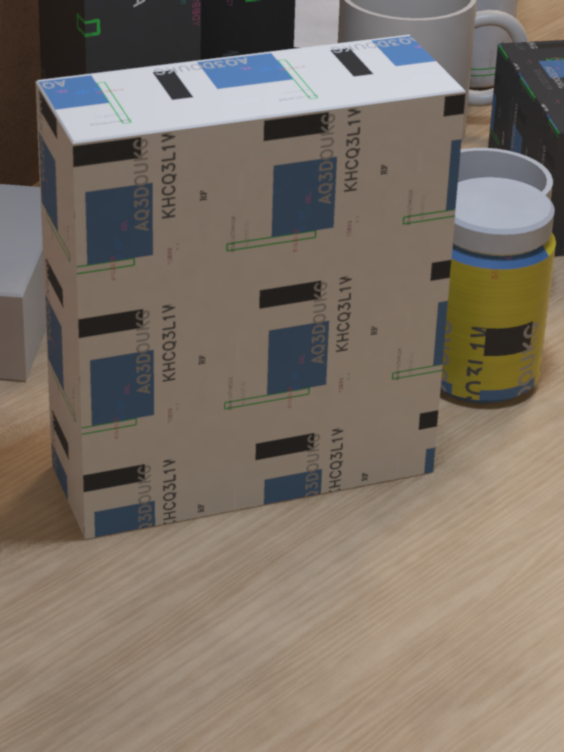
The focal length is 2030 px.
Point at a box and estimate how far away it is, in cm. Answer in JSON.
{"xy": [245, 277], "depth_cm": 88.5}
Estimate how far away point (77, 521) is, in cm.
94.2
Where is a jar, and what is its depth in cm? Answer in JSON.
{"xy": [497, 290], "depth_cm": 99.2}
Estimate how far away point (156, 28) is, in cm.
105.8
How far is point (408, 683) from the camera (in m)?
0.86
